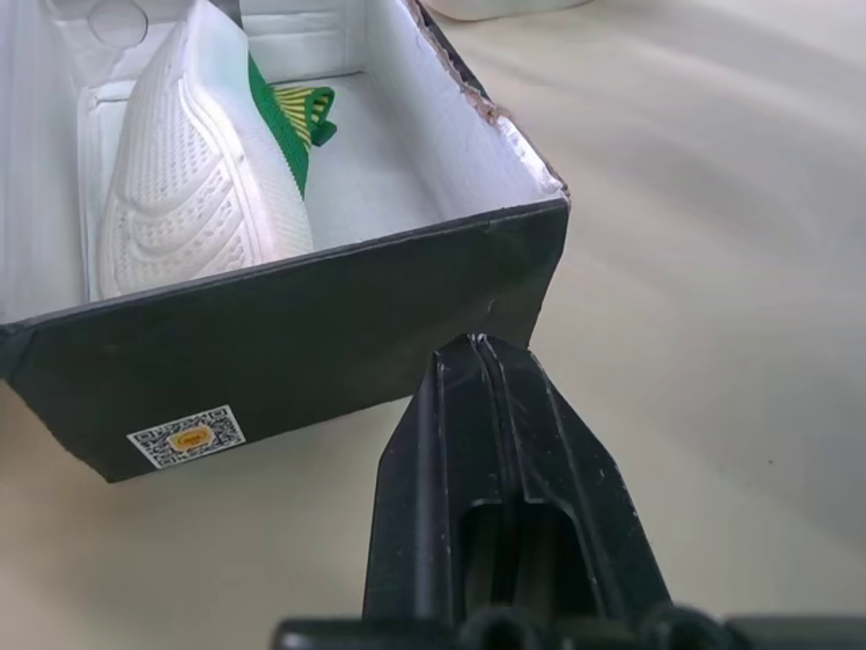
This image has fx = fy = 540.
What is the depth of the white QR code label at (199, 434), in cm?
13.1
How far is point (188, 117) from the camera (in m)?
0.15
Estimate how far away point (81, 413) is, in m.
0.11
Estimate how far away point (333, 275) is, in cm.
11.2
